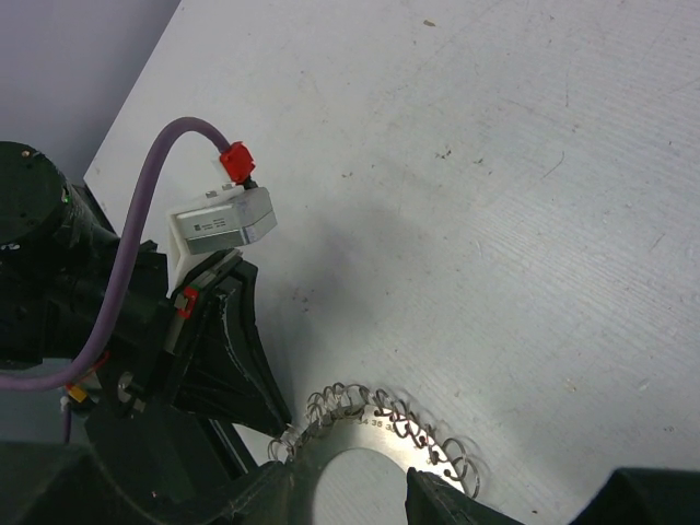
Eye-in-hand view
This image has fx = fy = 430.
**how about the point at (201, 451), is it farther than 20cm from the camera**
Yes.

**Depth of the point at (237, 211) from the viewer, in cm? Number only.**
20.7

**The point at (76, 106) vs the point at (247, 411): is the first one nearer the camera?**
No.

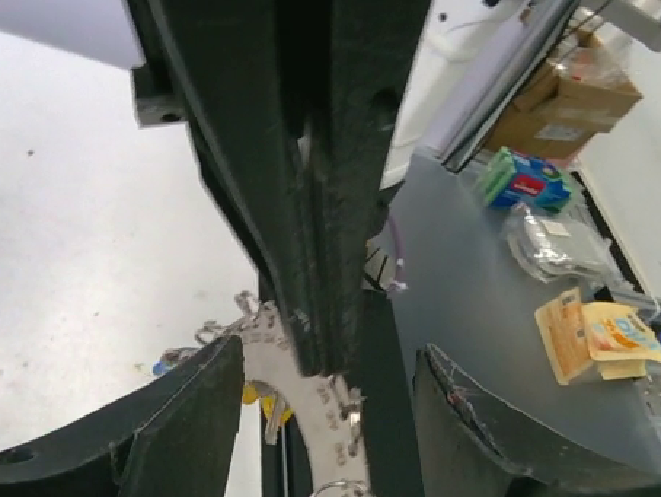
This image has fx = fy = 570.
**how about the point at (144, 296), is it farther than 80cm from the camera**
No.

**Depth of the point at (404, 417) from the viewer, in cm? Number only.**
56.1

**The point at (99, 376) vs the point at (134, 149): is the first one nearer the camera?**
Yes.

